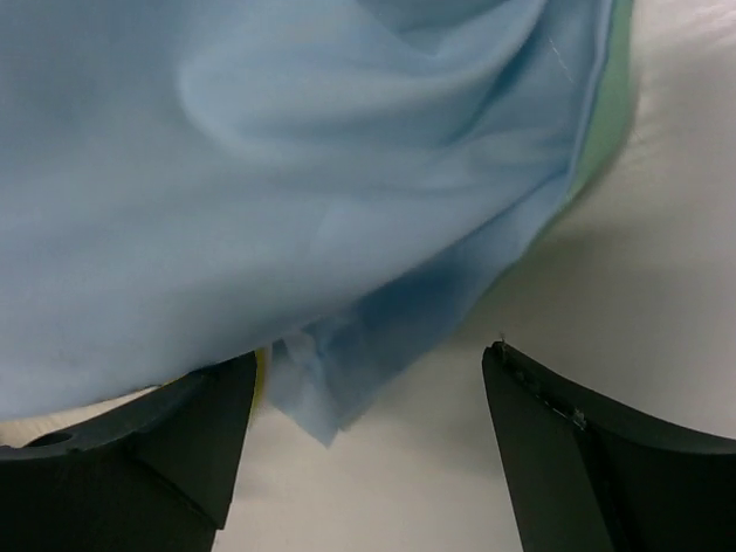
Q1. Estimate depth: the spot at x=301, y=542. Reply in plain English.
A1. 25.8 cm, roughly.

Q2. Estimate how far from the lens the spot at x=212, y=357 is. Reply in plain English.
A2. Approximately 14.8 cm.

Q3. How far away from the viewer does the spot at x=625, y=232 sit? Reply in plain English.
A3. Approximately 12.2 cm.

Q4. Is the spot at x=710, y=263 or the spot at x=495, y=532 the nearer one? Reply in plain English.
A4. The spot at x=710, y=263, it seems.

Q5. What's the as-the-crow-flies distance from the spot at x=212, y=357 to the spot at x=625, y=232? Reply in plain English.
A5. I'd say 12.8 cm.

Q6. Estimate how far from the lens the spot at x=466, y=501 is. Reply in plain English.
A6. Approximately 18.0 cm.

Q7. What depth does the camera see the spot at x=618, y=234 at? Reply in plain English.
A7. 12.3 cm.

